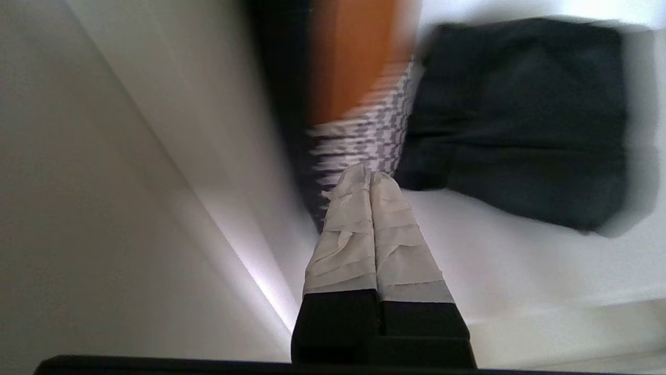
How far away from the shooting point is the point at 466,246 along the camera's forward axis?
431 millimetres

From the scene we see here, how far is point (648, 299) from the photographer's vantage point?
0.38 meters

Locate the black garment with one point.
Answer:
(526,120)

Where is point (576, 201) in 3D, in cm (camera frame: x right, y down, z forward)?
(26.0, 1.1, 37.0)

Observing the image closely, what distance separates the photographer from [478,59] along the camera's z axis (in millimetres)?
520

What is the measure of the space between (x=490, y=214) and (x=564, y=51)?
0.25 meters

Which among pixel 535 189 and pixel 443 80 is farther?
pixel 443 80

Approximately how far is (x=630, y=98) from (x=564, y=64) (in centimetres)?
9.1

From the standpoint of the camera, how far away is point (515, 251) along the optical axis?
42.3 centimetres

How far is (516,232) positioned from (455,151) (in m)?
0.13

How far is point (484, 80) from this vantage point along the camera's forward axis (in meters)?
0.49

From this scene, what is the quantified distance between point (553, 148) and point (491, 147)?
0.223ft

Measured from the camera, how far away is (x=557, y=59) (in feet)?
1.55

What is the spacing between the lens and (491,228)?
444 mm

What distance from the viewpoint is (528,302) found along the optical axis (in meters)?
0.39

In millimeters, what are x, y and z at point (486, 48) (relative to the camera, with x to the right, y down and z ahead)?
(232, -224, 528)
